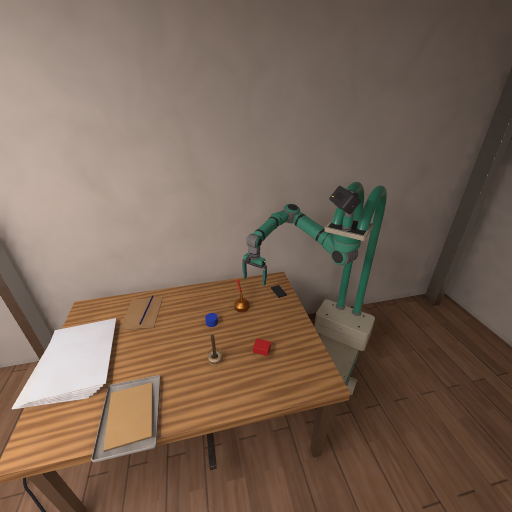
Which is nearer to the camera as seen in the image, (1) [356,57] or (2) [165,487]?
(2) [165,487]

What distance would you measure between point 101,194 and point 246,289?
3.979ft

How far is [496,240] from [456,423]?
1.652 meters

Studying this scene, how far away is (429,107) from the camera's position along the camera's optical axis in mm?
2159

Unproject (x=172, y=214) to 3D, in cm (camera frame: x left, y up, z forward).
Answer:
(62.1, 30.9, 213.7)

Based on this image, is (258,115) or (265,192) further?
(265,192)

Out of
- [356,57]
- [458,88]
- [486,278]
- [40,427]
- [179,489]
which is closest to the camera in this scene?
[40,427]

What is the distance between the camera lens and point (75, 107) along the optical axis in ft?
5.505

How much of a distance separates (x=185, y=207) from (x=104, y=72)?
0.910m

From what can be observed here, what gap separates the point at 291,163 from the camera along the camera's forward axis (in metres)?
2.141

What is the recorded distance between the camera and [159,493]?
5.647 ft

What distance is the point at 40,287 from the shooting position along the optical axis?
2.198 meters

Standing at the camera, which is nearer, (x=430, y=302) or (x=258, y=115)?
(x=258, y=115)

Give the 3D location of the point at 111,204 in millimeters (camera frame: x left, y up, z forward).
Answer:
(1008, 359, 2002)

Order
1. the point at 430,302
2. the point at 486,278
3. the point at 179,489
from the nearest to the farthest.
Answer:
1. the point at 179,489
2. the point at 486,278
3. the point at 430,302

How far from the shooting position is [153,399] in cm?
144.4

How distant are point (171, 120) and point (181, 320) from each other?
129.5 centimetres

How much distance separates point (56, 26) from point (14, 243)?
1370 millimetres

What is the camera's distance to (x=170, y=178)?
2.002 metres

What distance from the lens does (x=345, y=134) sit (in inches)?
83.49

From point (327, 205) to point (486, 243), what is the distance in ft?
5.431

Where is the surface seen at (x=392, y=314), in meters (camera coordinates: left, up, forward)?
(-1.424, -0.610, 2.997)

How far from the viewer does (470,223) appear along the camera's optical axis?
259.3 cm
